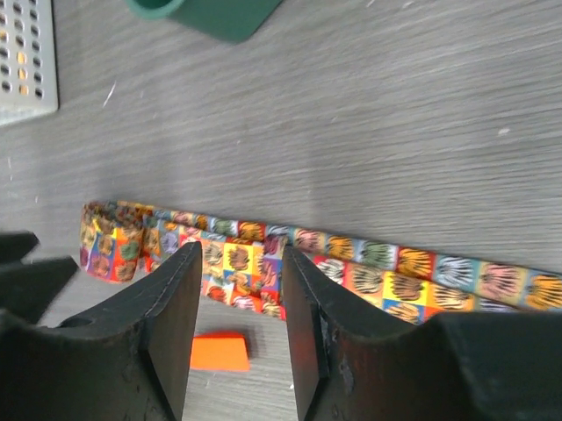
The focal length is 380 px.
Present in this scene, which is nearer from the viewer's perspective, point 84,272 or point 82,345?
point 82,345

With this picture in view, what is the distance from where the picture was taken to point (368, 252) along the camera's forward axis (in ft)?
0.792

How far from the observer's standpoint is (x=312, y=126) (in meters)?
0.256

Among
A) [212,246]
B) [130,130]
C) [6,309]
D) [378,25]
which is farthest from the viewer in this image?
[130,130]

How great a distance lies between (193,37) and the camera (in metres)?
0.292

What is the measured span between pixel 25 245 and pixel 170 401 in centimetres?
22.5

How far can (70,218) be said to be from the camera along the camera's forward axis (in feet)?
1.226

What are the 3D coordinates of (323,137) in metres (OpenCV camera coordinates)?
(0.027, -0.048, 0.254)

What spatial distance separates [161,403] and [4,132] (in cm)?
47.1

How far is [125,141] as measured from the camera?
1.090 ft

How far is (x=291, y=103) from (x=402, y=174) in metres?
0.088

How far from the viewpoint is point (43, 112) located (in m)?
0.365

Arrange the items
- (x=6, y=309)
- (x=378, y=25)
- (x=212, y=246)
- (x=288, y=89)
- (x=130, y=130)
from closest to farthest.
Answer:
(x=6, y=309)
(x=378, y=25)
(x=288, y=89)
(x=212, y=246)
(x=130, y=130)

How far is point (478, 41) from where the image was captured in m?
0.213

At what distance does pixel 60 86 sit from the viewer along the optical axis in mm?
367

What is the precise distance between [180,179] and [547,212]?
0.243 meters

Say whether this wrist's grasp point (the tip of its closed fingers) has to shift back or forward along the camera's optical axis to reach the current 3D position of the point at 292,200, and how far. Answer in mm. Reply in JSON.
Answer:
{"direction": "forward", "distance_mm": 118}

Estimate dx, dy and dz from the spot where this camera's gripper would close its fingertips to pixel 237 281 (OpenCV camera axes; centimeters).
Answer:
(-1.6, 3.4, 12.7)

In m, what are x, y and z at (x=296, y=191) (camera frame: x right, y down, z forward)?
(0.010, -0.013, 0.265)

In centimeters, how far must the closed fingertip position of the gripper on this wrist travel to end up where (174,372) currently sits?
6.1

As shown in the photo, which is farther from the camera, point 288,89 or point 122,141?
point 122,141

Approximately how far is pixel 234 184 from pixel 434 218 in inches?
5.47

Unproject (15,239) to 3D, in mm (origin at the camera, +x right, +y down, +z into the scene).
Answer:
(-184, 20, 245)

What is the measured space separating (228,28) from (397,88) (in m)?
0.114

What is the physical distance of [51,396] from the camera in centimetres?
4.1

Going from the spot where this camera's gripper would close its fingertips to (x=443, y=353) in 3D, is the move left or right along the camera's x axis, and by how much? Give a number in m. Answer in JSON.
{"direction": "right", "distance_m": 0.032}
